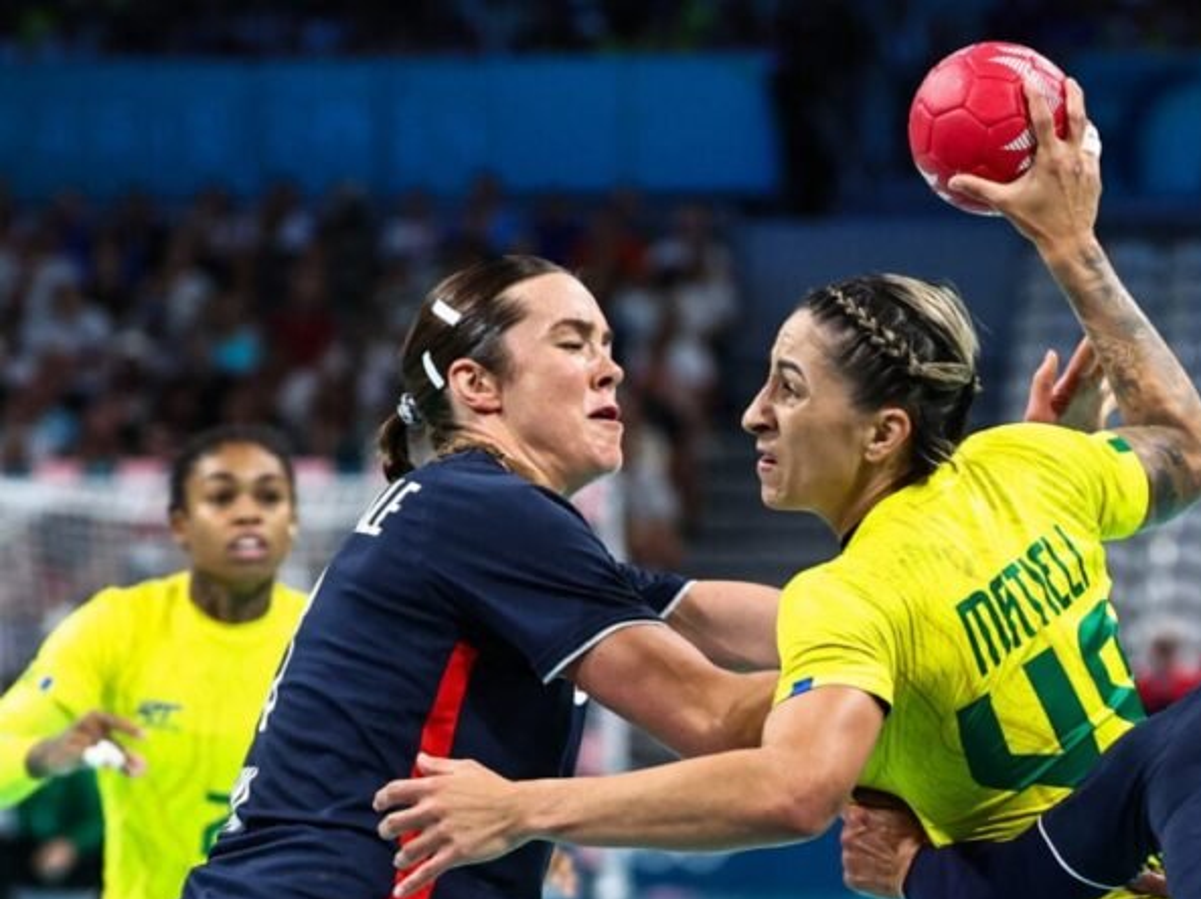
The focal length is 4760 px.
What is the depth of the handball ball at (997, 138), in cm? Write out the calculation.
Edge pixels: (988, 41), (988, 215)
Actual size: about 28.6 cm
Apparent size = 215 - 41 = 174 px
Distance = focal length * actual size / apparent size = 4760 * 28.6 / 174 = 782.4 cm
